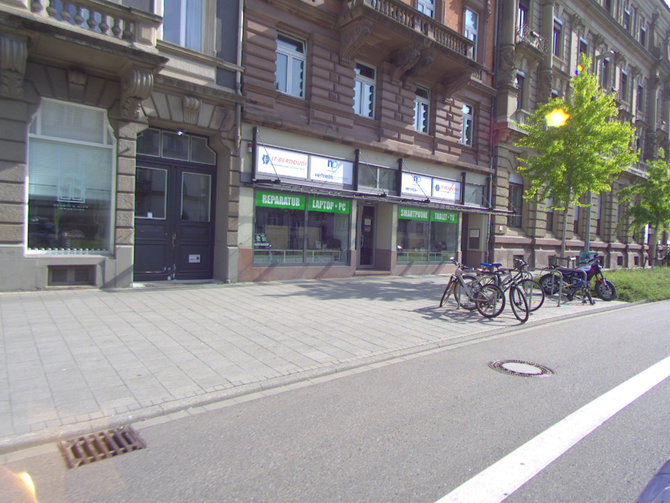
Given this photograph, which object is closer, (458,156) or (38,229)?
(38,229)

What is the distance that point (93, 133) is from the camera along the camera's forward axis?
9.65 m

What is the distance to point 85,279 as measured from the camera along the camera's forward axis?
9.49 metres

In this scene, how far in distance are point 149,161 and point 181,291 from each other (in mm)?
3409

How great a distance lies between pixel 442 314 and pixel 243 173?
6349mm

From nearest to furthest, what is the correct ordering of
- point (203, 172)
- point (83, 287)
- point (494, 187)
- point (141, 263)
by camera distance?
point (83, 287) → point (141, 263) → point (203, 172) → point (494, 187)

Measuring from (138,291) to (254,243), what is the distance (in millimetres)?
3326

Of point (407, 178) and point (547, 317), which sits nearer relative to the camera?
point (547, 317)

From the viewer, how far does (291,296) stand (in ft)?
32.0

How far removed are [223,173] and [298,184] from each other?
7.06 feet

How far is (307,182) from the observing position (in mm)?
12708

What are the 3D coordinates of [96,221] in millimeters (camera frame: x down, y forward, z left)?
(-785, 11748, 6501)

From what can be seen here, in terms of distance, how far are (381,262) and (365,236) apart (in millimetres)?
1292

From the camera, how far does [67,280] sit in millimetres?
9274

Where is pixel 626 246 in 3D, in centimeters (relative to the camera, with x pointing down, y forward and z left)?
(-31, 2960, -2029)

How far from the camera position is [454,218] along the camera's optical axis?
17381mm

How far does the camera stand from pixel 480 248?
742 inches

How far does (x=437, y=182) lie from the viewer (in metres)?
16.5

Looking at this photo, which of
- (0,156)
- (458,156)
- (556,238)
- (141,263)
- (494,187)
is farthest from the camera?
(556,238)

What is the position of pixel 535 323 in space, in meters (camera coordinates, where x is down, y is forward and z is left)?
(1.33, 8.28, -3.89)

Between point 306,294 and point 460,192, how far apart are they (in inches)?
384

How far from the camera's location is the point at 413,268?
15885 mm

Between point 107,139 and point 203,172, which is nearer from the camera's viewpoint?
point 107,139
